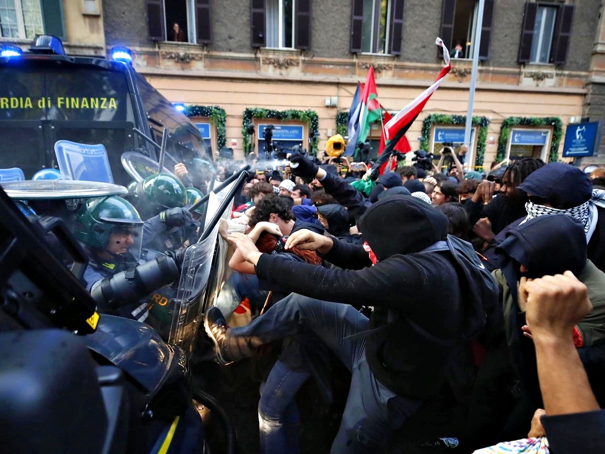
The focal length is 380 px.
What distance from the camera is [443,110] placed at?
15.1 metres

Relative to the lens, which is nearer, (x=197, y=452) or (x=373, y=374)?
(x=197, y=452)

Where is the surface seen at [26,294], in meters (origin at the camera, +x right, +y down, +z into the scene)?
(-0.59, 0.14, 0.78)

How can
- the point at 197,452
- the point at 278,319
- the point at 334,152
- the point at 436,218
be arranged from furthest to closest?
the point at 334,152 > the point at 278,319 > the point at 436,218 > the point at 197,452

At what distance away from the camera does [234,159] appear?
12557 millimetres

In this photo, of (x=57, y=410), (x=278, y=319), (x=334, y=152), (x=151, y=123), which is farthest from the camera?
(x=334, y=152)

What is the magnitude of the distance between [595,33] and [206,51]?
15.4 metres

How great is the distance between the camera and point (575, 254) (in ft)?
5.35

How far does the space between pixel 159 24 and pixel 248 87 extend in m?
3.52

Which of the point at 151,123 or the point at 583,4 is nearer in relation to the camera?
the point at 151,123

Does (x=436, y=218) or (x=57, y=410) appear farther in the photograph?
(x=436, y=218)

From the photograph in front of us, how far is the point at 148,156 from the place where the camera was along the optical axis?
3.91m

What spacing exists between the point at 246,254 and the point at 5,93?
12.2ft

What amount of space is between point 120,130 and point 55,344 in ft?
12.6

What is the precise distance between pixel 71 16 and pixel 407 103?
1190 cm

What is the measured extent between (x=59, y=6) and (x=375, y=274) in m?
14.3

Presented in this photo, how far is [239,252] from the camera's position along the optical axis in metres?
1.84

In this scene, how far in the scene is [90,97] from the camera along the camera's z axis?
3818mm

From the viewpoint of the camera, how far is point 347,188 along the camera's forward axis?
320 cm

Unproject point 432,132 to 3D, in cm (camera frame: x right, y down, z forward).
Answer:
(515, -375, 1537)

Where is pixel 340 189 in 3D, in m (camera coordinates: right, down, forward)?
(0.31, -0.31, 3.17)

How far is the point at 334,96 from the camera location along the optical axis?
14.3m

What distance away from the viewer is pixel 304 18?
1354 centimetres
